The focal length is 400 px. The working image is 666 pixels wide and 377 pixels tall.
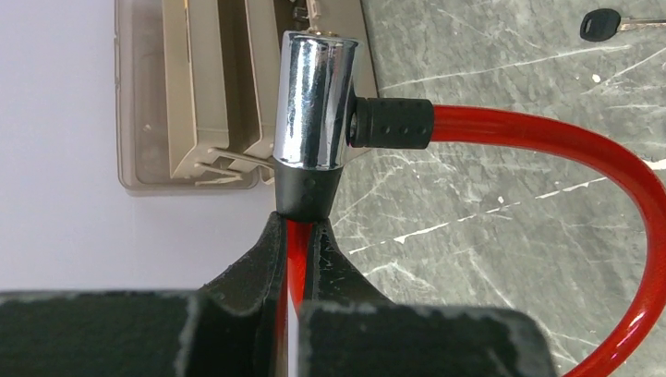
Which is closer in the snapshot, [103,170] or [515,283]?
[515,283]

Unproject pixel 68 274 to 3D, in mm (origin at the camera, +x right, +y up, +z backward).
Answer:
(-393, -129, -581)

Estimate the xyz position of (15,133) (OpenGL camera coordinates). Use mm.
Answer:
(-488, 84, -591)

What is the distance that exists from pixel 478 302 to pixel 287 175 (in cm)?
39.3

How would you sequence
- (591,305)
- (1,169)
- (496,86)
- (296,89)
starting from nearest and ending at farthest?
1. (296,89)
2. (591,305)
3. (496,86)
4. (1,169)

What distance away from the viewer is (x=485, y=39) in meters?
0.44

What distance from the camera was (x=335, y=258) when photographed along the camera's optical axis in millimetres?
101

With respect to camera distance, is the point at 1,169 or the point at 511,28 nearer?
the point at 511,28

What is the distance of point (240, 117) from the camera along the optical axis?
1.833 feet

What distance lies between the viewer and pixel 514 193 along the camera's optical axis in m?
0.41

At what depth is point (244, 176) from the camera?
65.2 centimetres

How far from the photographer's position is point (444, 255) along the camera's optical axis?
490 millimetres

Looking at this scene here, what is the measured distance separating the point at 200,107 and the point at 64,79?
322 mm

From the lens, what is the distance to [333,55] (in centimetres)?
11.1

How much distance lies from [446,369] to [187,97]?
2.316ft

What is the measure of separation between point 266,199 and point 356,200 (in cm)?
22.6

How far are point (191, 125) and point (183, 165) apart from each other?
109 millimetres

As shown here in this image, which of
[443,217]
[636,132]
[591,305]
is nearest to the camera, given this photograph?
[636,132]

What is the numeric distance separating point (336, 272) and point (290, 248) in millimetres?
20

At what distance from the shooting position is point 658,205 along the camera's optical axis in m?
0.15

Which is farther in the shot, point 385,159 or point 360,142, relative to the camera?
point 385,159

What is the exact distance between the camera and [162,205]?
67.8 cm

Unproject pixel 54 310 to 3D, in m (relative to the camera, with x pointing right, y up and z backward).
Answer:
(-0.024, -0.010, -0.033)
